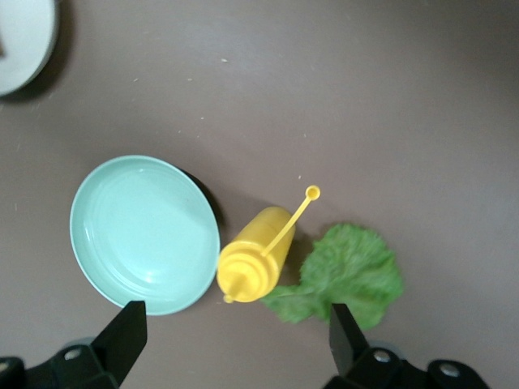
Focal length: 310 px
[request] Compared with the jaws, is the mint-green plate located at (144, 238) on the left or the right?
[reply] left
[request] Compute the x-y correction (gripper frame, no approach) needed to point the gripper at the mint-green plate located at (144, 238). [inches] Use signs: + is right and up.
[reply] (-5.3, -0.8)
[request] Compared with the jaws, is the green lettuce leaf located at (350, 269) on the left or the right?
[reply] right
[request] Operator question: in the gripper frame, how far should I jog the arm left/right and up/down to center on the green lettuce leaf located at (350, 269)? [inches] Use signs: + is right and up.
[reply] (4.3, -1.6)
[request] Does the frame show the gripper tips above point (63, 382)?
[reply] yes
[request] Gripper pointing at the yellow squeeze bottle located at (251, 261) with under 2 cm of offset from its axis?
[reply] yes
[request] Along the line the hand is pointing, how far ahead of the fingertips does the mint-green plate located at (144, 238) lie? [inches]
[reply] 9.0
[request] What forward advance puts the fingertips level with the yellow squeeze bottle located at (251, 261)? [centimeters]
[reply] 5.7
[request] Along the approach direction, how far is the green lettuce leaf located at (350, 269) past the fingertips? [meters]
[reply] 0.174
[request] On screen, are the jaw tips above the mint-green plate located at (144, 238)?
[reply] no
